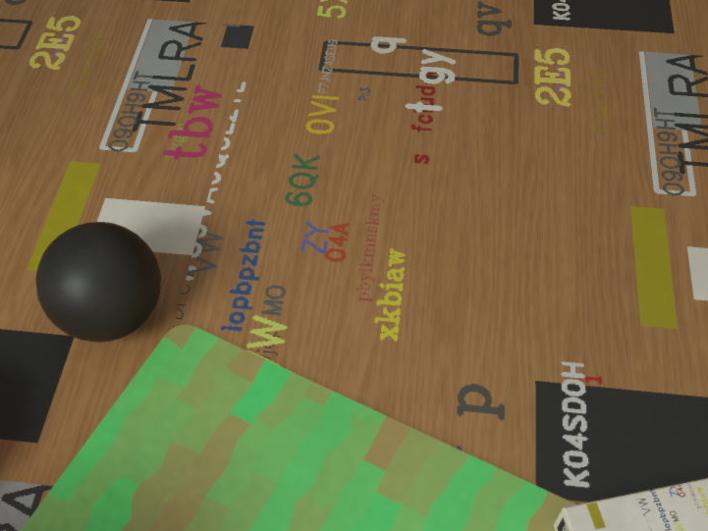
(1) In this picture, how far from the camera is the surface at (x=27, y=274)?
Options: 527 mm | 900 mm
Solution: 527 mm
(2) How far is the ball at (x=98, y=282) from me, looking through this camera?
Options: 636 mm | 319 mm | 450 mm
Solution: 450 mm
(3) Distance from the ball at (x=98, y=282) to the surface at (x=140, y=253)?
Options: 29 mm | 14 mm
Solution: 29 mm
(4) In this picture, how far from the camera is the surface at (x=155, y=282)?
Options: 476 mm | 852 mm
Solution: 476 mm
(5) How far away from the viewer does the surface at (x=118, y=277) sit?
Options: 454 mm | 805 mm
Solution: 454 mm
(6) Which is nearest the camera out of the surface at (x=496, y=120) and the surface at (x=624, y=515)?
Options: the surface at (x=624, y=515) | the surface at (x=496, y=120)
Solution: the surface at (x=624, y=515)
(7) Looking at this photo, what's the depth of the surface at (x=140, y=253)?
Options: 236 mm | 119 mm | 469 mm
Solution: 469 mm
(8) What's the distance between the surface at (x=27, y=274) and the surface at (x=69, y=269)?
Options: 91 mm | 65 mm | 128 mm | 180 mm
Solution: 91 mm
